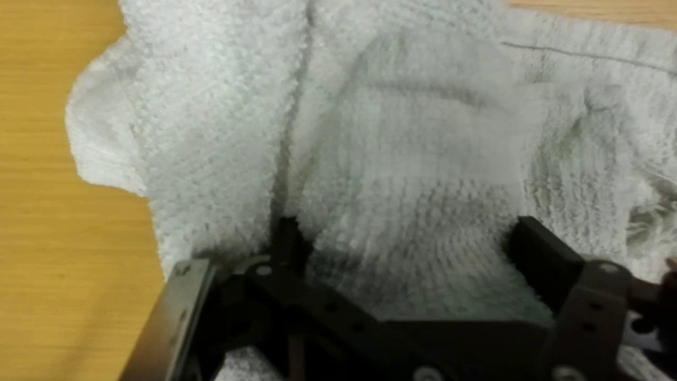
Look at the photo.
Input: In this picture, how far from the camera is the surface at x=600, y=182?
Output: 16.1 cm
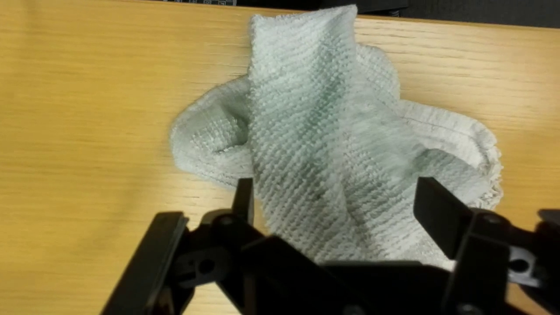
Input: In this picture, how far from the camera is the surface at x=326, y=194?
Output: 18.7 cm
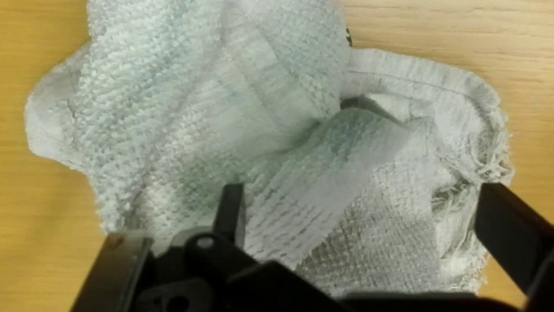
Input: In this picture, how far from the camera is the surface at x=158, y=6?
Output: 18.6 cm
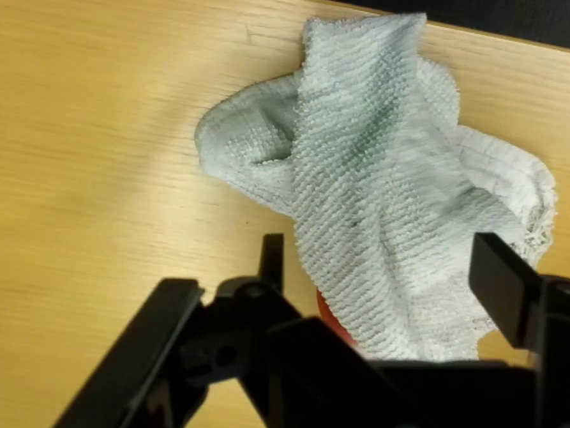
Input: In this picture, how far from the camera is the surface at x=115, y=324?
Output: 38.3 cm
